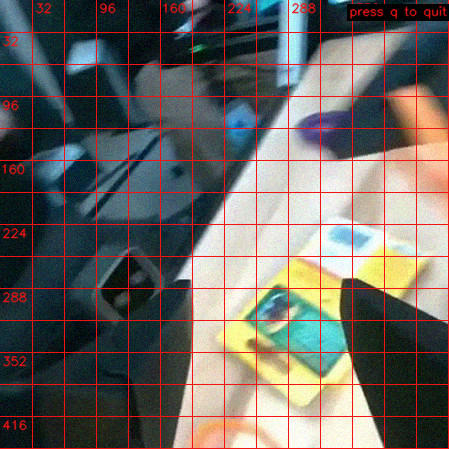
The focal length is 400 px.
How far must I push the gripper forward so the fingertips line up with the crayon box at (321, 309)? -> approx. 10.7 cm
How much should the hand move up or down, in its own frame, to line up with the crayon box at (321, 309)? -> 7.5 cm down
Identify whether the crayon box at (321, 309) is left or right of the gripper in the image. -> right
